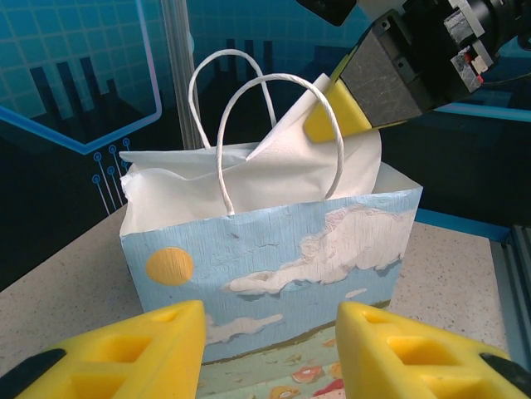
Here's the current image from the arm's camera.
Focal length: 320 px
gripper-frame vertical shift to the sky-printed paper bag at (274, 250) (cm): down by 6
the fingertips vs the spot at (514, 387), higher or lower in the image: higher
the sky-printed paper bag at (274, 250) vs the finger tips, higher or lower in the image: higher
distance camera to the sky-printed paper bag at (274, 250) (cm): 23
